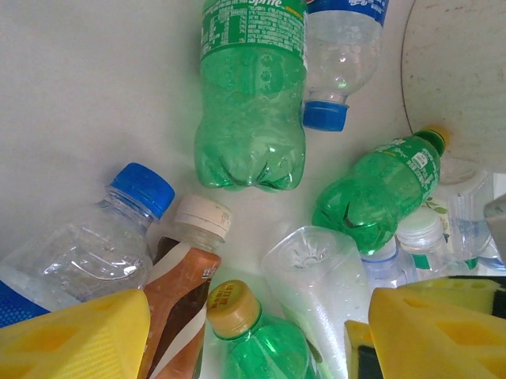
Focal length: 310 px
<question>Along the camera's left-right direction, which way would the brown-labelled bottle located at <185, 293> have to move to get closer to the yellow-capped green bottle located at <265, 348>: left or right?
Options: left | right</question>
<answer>right</answer>
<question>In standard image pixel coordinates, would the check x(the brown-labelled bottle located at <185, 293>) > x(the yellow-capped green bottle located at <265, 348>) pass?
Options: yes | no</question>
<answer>no</answer>
